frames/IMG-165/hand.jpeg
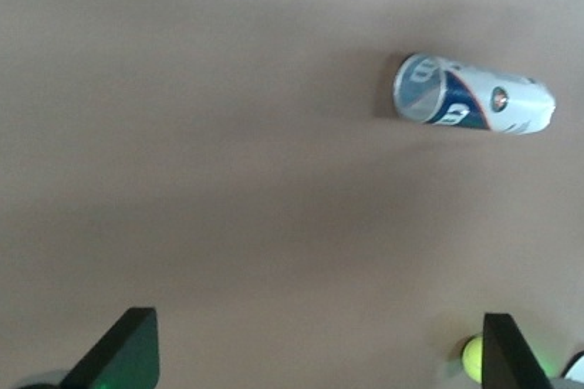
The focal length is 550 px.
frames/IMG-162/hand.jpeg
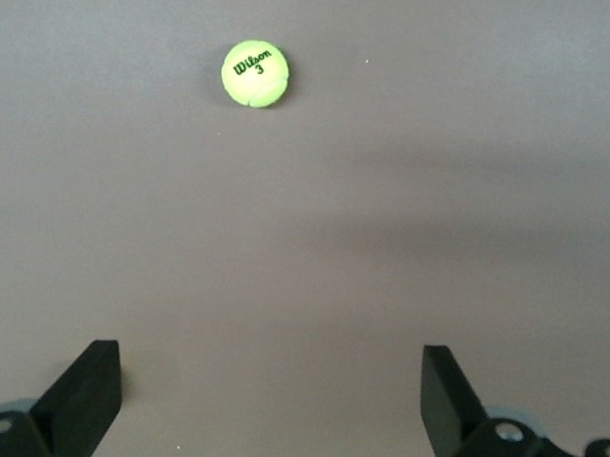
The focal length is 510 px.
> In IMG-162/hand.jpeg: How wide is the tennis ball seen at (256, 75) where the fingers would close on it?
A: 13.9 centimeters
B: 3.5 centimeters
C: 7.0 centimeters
C: 7.0 centimeters
